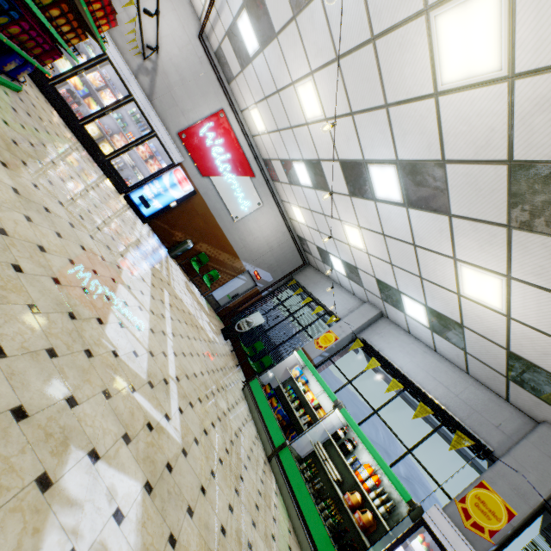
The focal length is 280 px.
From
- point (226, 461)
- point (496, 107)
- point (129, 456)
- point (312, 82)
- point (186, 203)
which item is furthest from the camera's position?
point (186, 203)

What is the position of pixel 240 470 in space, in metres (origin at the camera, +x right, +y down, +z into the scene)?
(-0.56, 3.11, 4.40)

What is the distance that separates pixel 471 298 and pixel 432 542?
162 inches

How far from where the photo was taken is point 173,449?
3031 millimetres

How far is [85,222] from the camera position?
465cm

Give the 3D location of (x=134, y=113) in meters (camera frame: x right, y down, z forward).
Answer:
(-4.41, -5.08, 8.62)

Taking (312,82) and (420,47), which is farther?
(312,82)

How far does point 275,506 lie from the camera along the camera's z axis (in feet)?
16.0

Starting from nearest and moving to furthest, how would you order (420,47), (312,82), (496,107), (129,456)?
(129,456), (496,107), (420,47), (312,82)

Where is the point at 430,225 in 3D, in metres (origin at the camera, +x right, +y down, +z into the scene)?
(2.77, -0.90, 4.94)

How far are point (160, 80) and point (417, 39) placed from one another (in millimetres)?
8334

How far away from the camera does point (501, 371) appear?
5.51 meters

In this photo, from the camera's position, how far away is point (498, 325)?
4855 millimetres

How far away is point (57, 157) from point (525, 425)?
10561mm

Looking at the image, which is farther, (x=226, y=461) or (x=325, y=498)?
(x=325, y=498)

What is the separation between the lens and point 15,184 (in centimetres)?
330

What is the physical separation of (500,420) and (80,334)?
763 cm

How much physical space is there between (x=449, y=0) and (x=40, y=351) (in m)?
5.09

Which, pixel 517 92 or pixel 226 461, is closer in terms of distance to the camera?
pixel 517 92

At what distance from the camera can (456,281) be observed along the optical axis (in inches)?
203

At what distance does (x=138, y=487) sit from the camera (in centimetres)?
225

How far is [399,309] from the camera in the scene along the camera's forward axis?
7.84 metres

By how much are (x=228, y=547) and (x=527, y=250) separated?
5.04m
